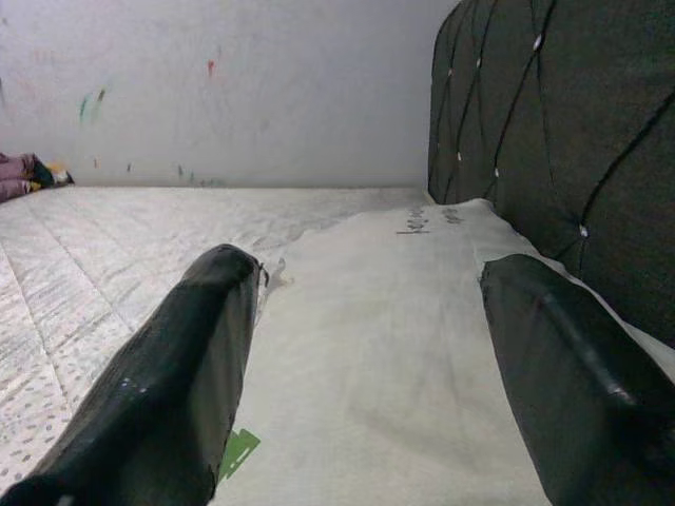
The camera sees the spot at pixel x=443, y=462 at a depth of 187 millimeters.
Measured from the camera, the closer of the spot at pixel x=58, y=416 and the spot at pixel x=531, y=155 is the spot at pixel x=58, y=416.
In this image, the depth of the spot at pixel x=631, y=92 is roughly 351 millimeters.
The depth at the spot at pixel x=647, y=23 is 334 millimeters.
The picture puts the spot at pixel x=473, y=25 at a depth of 849 millimeters.
